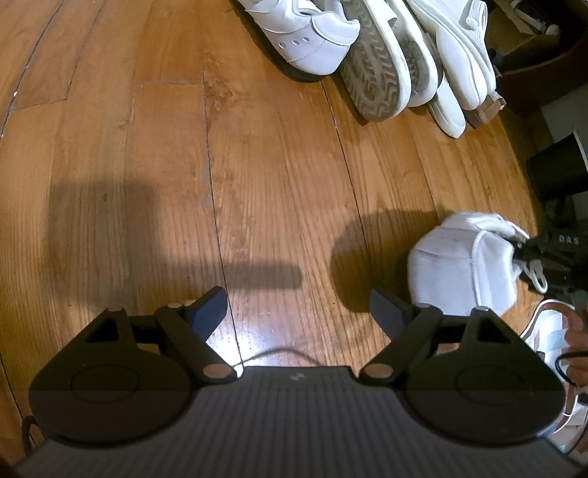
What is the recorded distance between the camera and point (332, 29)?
0.213 metres

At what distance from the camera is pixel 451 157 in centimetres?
39.5

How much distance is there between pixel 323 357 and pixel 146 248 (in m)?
0.169

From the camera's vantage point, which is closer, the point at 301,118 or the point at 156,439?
the point at 156,439

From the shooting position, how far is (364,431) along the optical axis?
42 millimetres

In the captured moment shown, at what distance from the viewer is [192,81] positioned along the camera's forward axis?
22.0 cm

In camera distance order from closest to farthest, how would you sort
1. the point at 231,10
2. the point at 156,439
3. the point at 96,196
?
1. the point at 156,439
2. the point at 96,196
3. the point at 231,10

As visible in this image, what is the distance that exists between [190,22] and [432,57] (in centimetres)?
31.2

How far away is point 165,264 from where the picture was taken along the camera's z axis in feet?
0.596

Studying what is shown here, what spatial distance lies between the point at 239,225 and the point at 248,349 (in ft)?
0.318

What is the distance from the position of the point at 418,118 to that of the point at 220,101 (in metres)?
0.301

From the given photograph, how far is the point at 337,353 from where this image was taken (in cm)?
22.6

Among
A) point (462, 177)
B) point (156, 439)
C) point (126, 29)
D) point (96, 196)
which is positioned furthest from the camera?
point (462, 177)

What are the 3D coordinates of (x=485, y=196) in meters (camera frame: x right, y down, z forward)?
(0.358, -0.065, 0.431)

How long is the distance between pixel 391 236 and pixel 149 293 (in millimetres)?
239

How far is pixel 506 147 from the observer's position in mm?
598

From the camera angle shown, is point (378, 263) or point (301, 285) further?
point (378, 263)

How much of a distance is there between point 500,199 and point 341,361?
0.502 meters

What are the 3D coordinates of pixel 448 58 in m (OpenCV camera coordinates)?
(0.199, -0.225, 0.266)

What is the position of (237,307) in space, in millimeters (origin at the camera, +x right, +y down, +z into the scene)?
(-45, 58, 199)

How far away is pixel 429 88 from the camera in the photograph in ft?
0.954

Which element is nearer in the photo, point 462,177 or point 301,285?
point 301,285

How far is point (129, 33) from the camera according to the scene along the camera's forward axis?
0.196 meters
